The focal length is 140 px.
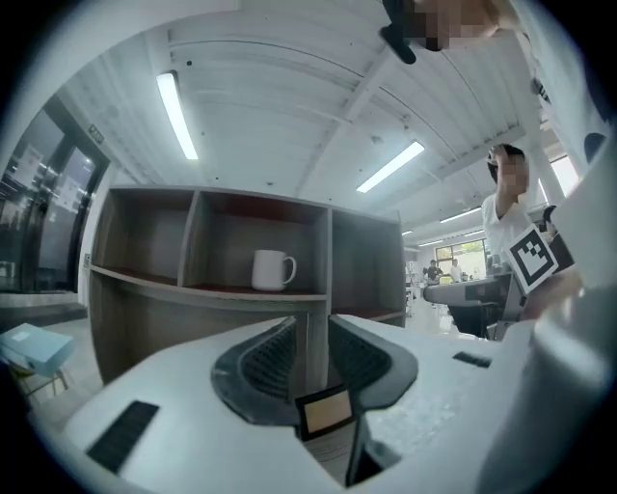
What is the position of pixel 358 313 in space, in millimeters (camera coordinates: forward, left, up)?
(381, -131, -189)

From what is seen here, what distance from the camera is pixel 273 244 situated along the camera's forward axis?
408 mm

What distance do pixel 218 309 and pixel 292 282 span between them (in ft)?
0.714

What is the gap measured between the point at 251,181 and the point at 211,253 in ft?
9.469

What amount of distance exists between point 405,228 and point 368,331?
4920 millimetres

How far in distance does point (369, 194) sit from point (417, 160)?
1.282 metres

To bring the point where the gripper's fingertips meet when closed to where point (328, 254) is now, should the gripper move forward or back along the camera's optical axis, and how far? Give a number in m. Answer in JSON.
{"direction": "forward", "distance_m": 0.203}

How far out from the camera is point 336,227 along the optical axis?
18.13 inches

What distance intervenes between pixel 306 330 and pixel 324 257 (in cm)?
23.5

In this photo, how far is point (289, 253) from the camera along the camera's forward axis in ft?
1.370

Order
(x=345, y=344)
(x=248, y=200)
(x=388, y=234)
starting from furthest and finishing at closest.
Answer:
(x=388, y=234), (x=248, y=200), (x=345, y=344)

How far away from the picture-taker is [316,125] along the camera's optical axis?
1.565m

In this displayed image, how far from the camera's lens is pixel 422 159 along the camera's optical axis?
1.881 meters

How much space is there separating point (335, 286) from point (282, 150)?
227.4 cm

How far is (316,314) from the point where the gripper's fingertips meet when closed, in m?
0.251

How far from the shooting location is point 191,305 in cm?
30.0

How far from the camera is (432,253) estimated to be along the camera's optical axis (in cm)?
366.4

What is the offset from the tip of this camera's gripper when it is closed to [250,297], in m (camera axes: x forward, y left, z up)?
(0.138, 0.122, -0.041)

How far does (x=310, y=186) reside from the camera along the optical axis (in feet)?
8.764

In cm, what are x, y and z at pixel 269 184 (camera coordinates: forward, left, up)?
(283.8, 88.6, 129.1)

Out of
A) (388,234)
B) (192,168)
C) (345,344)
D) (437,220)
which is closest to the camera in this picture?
(345,344)

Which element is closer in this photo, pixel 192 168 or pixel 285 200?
pixel 285 200

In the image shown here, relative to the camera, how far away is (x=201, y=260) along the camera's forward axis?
0.314 meters

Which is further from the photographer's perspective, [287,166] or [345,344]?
[287,166]

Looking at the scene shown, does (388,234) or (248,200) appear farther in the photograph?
(388,234)

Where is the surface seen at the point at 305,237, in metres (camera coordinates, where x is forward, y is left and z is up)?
(0.440, 0.020, 0.026)

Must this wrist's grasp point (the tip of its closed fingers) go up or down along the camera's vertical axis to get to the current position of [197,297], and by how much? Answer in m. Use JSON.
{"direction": "down", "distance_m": 0.078}
